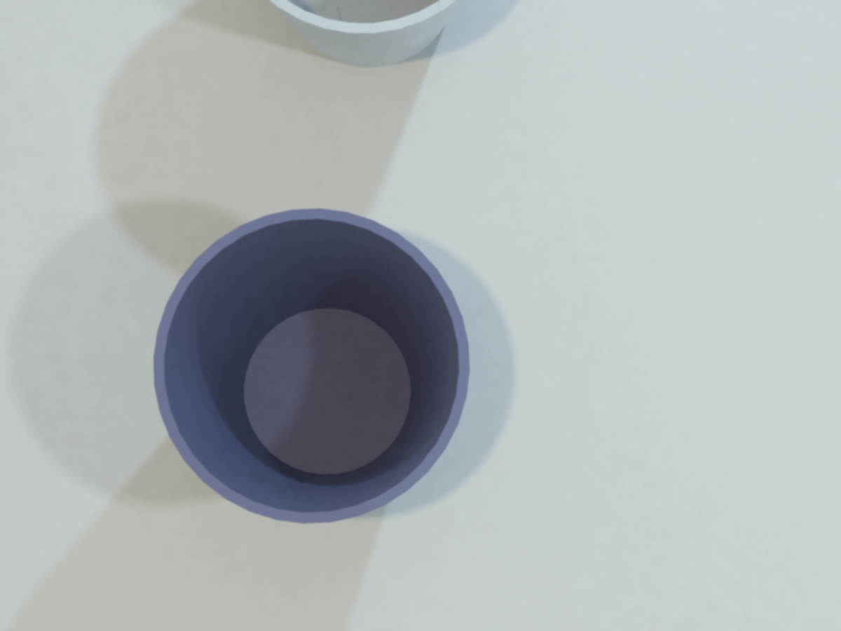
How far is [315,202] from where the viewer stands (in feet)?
1.822

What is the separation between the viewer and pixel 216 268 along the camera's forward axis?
46.5cm

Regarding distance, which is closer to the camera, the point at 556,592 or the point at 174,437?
the point at 174,437

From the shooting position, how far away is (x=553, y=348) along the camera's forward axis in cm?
55.0

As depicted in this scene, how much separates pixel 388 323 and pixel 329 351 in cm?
2.5

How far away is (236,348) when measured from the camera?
52.4 cm

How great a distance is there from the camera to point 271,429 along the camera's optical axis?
0.541 meters

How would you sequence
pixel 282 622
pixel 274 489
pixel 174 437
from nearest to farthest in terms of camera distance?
pixel 174 437
pixel 274 489
pixel 282 622

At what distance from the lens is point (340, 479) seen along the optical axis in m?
0.521

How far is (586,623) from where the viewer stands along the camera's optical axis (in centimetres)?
53.8

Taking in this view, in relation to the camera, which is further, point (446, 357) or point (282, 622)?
point (282, 622)

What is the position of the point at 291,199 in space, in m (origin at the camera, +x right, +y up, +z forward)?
(-0.044, 0.040, 0.555)

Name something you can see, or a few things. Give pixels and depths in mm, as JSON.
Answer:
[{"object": "cup", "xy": [311, 365], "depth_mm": 544}]

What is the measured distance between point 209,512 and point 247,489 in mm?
87

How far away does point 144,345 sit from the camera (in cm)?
54.8

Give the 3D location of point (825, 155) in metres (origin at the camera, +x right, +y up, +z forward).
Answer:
(0.139, 0.055, 0.559)

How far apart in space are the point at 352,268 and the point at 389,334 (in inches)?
2.00

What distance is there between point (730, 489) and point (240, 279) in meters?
0.181
